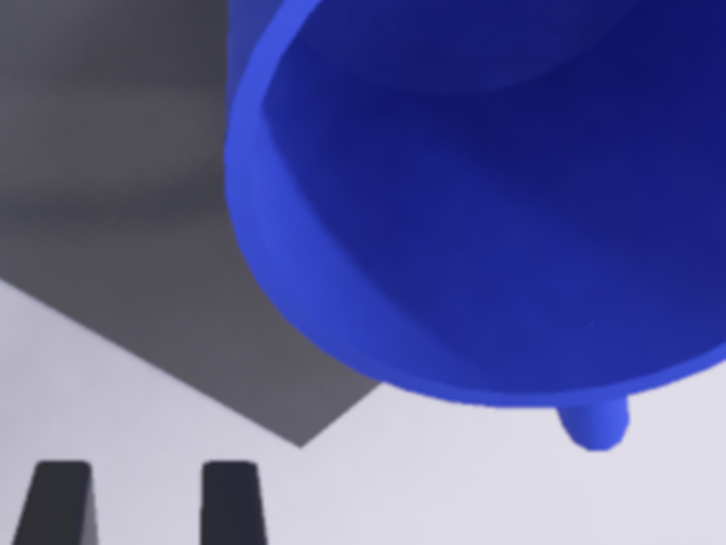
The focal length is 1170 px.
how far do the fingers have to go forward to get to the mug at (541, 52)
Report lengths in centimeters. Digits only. 9.4
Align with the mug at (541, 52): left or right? right
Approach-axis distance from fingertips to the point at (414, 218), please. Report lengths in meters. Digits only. 0.055
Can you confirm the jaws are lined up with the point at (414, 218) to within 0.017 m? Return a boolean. False
